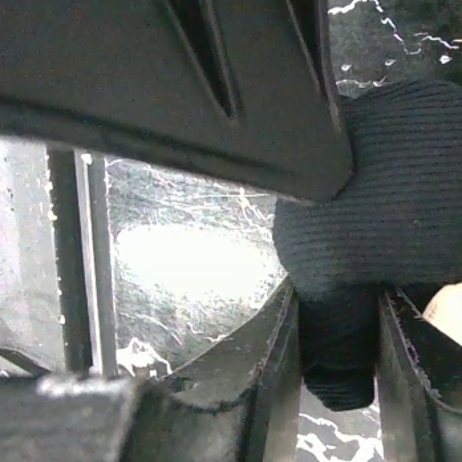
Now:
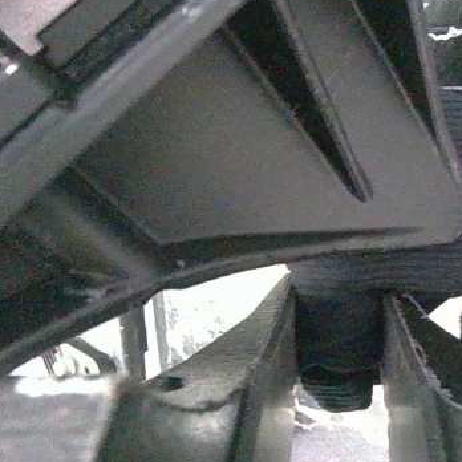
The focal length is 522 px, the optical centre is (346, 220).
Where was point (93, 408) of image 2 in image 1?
on the gripper
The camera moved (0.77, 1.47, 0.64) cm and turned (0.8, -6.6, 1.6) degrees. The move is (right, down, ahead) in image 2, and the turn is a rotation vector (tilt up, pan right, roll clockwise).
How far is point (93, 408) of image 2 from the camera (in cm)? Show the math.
Same point in image 1: it moves with the camera, so can't triangulate
Depth ≈ 3.4 cm
